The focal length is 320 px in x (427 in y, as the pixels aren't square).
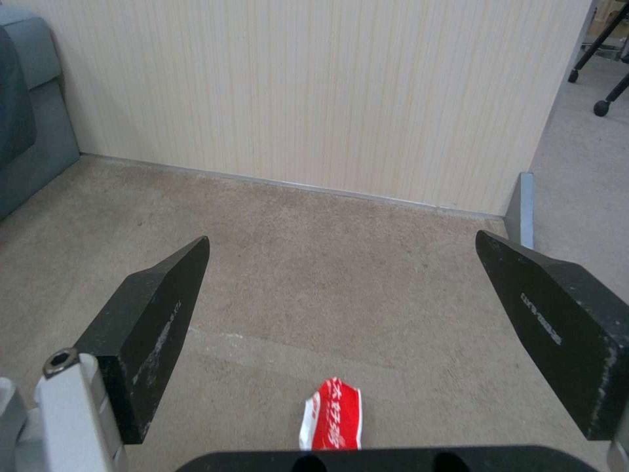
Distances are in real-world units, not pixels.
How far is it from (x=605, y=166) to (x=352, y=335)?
1.16 metres

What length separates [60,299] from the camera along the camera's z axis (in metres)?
0.59

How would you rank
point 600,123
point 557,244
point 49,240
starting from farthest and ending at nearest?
1. point 600,123
2. point 557,244
3. point 49,240

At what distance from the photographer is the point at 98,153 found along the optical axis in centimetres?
90.4

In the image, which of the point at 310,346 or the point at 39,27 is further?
the point at 39,27

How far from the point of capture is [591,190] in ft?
3.33

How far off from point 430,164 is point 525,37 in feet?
0.90

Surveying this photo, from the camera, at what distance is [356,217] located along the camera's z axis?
82.0cm

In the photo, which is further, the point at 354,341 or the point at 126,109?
the point at 126,109

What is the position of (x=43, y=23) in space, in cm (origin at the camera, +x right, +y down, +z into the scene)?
(-62.7, -37.1, 72.5)

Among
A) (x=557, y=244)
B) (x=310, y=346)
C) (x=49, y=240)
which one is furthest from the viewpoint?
(x=557, y=244)

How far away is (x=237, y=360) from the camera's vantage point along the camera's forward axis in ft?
1.78

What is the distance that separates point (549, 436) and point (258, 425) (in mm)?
454

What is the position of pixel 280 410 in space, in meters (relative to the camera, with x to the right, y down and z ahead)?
(-0.056, 0.201, 0.495)

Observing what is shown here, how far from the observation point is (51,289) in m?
0.60

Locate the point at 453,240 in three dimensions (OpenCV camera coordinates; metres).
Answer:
(0.343, 0.004, 0.793)

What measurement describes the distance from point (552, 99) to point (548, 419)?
20.57 inches

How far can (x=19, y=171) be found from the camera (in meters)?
0.73

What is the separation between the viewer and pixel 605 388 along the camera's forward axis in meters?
0.08

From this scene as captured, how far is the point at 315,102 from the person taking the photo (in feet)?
2.54

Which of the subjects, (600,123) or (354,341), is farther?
(600,123)

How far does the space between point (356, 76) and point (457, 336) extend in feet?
1.56

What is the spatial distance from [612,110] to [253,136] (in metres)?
1.76
